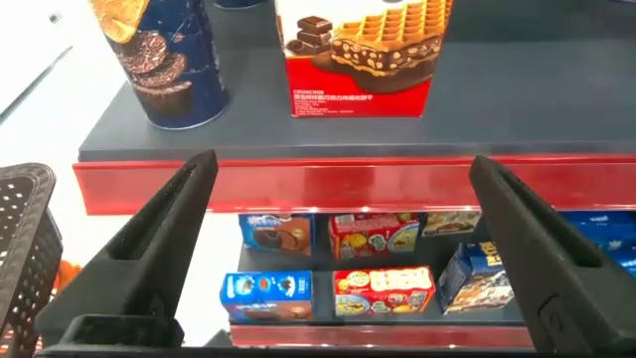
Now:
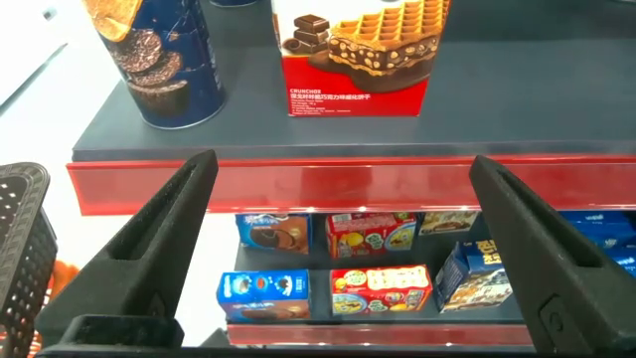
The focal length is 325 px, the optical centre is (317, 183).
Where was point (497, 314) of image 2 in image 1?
[500, 316]
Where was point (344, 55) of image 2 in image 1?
[347, 55]
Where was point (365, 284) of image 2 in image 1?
[368, 285]
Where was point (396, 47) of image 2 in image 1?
[398, 47]
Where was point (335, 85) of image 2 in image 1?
[338, 85]
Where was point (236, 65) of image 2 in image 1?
[239, 66]
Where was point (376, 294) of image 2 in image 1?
[379, 296]
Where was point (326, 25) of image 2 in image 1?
[329, 26]
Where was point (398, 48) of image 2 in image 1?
[401, 48]
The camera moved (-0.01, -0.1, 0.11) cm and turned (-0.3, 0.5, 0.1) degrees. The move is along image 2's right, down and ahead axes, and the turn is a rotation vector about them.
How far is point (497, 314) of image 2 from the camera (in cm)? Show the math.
Same point in image 1: (500, 316)
Lens distortion: small
Corrected for the turn = (500, 316) rotated by (0.3, -0.5, -0.1) degrees = (496, 313)
Parallax in x = 496 - 497 = -1 px, too small to triangulate
Estimated depth: about 51.1 cm
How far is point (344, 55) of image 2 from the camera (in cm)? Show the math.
Same point in image 1: (347, 55)
Lens distortion: small
Corrected for the turn = (347, 55) rotated by (0.3, -0.5, -0.1) degrees = (344, 53)
Parallax in y = 53 - 55 = -2 px, too small to triangulate
Estimated depth: about 19.8 cm
